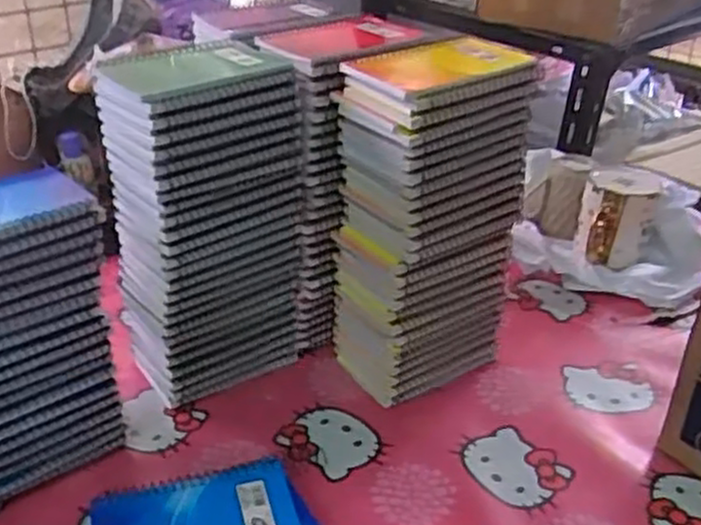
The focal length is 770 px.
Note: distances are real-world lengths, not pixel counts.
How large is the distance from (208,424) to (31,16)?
693 mm

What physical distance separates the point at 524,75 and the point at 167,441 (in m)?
0.411

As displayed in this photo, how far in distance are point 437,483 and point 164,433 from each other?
230 millimetres

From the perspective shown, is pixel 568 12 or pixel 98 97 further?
pixel 568 12

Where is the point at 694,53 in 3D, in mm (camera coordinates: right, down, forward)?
(790, -480, 1819)

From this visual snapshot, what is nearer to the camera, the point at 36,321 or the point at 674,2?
the point at 36,321

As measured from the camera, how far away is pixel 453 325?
2.253 ft

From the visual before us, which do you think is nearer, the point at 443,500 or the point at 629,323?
the point at 443,500

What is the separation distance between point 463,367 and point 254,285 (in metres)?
0.207

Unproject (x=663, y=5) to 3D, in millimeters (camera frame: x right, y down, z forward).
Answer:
(447, -368, 1131)

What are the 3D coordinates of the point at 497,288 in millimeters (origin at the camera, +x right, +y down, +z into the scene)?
(131, 23, 700)

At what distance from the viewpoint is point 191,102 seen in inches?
21.50

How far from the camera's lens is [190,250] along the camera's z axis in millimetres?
607

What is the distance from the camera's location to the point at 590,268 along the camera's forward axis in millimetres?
863

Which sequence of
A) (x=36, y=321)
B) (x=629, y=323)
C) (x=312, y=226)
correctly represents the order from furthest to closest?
(x=629, y=323), (x=312, y=226), (x=36, y=321)

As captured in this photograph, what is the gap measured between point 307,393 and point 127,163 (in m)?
0.258

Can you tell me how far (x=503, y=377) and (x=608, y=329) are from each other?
0.145m

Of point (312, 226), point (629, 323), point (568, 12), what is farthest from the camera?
point (568, 12)

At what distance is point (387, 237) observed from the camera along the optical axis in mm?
627

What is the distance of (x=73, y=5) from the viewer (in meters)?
1.063

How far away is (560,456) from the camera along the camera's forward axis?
63.3 centimetres

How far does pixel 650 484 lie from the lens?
2.010 ft

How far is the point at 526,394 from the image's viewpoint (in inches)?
27.50
